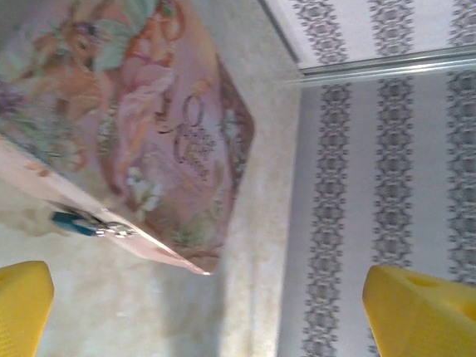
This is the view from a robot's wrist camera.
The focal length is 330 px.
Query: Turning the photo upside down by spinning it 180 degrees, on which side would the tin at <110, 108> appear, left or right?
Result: Right
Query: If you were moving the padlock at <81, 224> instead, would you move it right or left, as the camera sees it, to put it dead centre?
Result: Right
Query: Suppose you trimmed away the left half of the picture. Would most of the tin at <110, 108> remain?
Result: No
